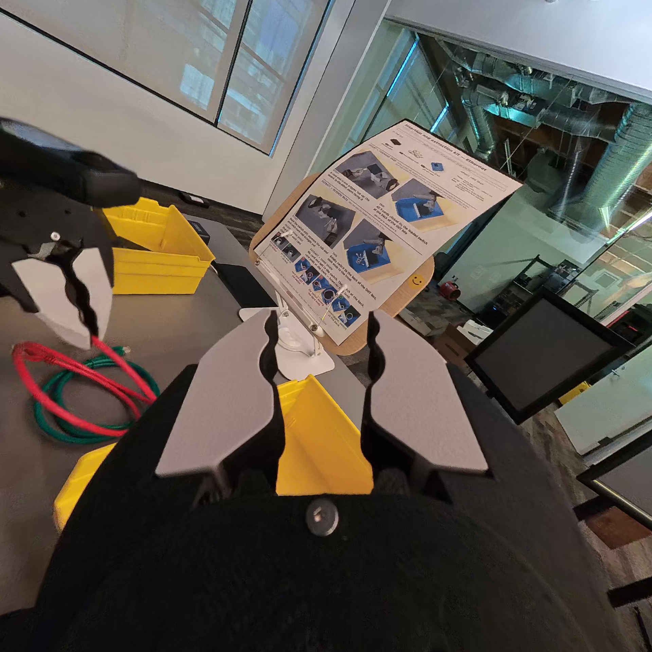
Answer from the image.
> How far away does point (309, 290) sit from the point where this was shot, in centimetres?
That's 50.5 cm.
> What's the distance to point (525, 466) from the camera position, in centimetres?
Close to 6.2 cm.
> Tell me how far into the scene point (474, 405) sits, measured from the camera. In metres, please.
0.077 m, roughly.
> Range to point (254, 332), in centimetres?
10.8 cm.
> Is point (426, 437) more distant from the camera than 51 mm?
yes
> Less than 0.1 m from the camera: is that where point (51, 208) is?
no
